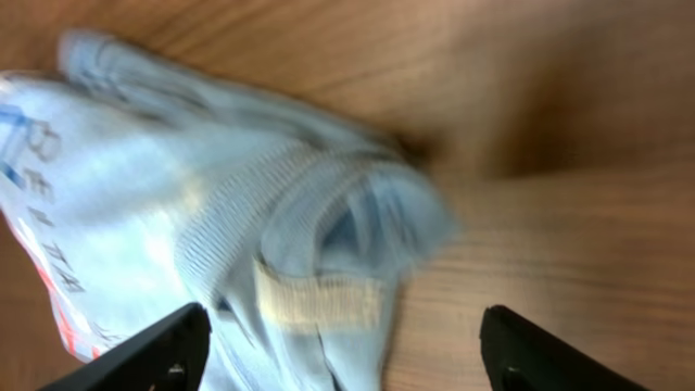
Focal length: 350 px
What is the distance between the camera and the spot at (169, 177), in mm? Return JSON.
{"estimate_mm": 125}
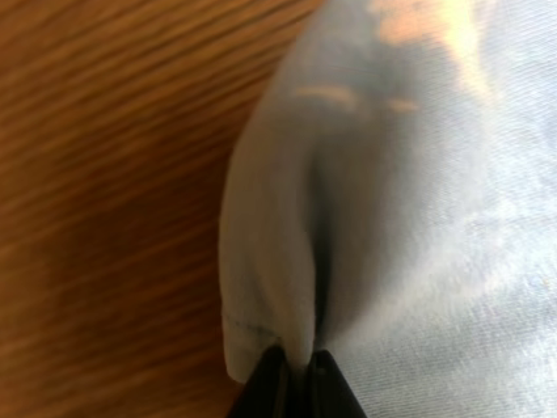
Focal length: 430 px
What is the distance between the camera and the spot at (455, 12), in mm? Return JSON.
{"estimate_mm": 88}
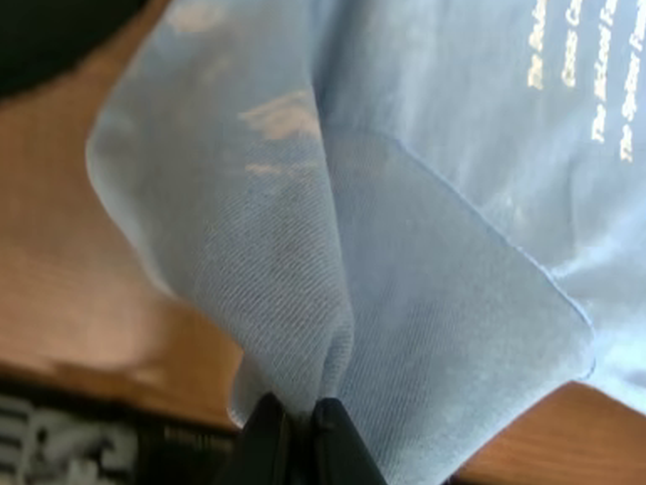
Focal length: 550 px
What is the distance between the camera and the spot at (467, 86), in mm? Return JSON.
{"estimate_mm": 285}
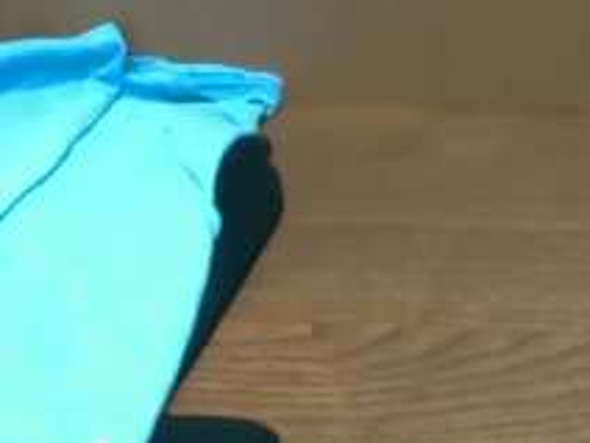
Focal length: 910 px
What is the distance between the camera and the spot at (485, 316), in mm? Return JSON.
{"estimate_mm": 403}
